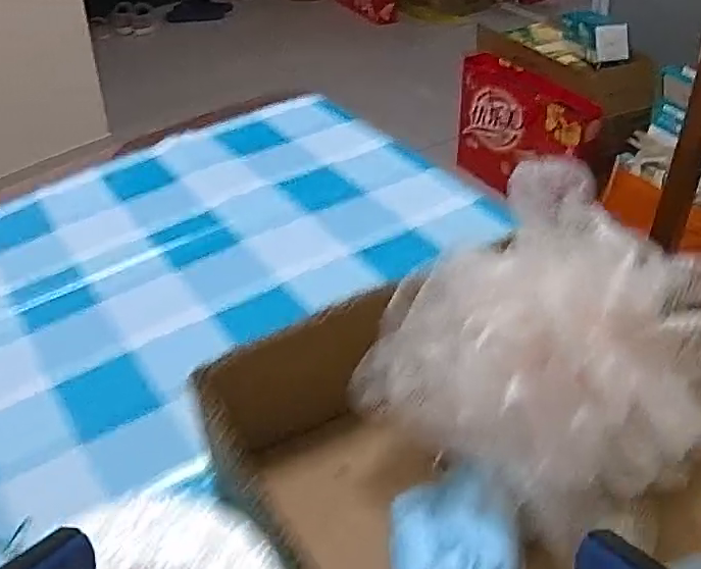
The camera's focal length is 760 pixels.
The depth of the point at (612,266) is 0.32 metres.
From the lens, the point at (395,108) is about 2.44 metres away.
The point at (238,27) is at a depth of 3.15 metres.
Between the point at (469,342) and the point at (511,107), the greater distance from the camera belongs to the point at (511,107).
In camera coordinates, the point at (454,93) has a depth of 2.54 metres.
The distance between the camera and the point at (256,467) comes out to 0.37 metres.
